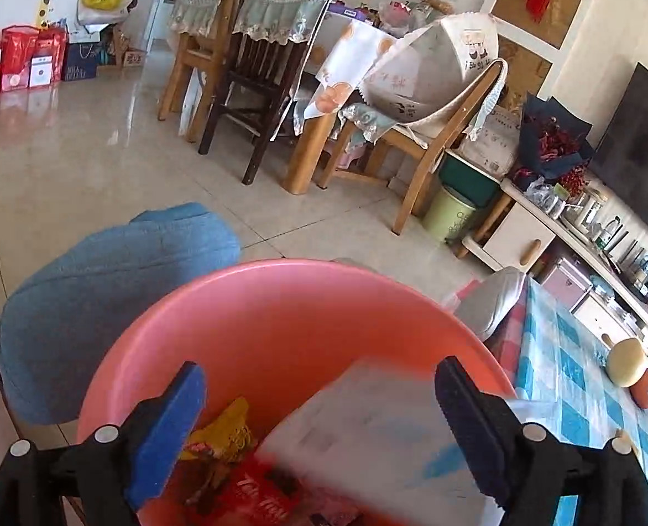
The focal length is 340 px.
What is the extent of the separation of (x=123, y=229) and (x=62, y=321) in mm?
84

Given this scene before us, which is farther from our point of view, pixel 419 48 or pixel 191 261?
pixel 419 48

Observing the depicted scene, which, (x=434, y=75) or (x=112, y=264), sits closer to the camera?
(x=112, y=264)

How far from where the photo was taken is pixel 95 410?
0.330ft

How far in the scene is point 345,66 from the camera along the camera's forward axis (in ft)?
3.60

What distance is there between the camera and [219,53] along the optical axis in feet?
3.98

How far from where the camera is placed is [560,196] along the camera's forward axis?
130.1 cm

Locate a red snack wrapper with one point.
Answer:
(265, 508)

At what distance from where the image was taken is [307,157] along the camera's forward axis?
1.34 meters

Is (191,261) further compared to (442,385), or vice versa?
(191,261)

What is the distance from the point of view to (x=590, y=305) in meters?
1.21

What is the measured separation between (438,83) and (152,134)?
1346 millimetres

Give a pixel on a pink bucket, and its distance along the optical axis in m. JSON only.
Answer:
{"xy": [270, 310], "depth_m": 0.219}

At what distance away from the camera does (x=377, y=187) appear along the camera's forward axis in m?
1.90

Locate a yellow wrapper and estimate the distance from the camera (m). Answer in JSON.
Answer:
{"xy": [225, 431], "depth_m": 0.242}

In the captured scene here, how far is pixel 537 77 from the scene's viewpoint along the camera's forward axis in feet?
4.26

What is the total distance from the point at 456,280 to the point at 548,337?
1.07 meters

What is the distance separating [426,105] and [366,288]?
50.84 inches

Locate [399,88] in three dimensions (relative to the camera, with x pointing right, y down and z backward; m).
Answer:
(0.320, -0.742, -1.276)

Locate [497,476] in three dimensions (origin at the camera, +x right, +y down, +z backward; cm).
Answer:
(4.1, 4.9, -6.0)
